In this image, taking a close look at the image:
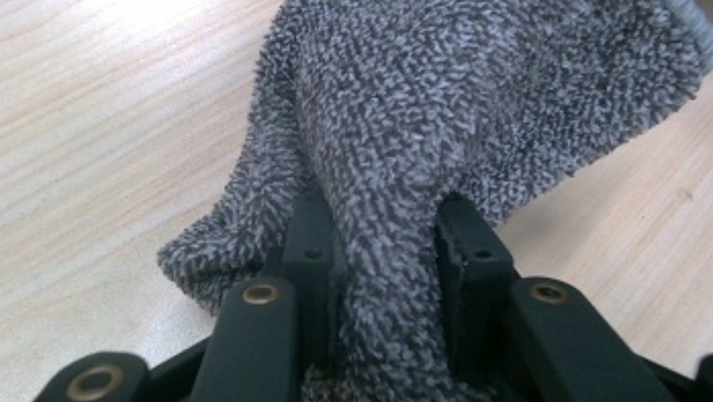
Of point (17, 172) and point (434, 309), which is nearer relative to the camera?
point (434, 309)

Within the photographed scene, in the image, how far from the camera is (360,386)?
76 millimetres

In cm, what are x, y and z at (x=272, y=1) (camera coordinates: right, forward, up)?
(-3.6, 18.5, 8.5)

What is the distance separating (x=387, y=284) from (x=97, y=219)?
4.13 inches

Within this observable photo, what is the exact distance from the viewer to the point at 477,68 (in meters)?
0.091

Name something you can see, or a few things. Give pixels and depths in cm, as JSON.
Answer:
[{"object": "sock", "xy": [477, 105], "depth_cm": 9.0}]

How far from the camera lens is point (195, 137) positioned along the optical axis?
153mm

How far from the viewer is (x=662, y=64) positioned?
3.78 inches

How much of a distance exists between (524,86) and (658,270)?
0.104m

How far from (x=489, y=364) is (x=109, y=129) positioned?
14.0 centimetres

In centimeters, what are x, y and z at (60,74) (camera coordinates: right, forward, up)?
(-10.7, 15.4, 4.6)

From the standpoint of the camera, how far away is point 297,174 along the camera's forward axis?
0.109 m

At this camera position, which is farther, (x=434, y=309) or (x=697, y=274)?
(x=697, y=274)

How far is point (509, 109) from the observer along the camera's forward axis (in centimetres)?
9.8

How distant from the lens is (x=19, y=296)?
4.81 inches

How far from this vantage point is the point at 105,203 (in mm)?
138

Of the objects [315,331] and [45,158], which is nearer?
[315,331]

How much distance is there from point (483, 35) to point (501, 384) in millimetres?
67
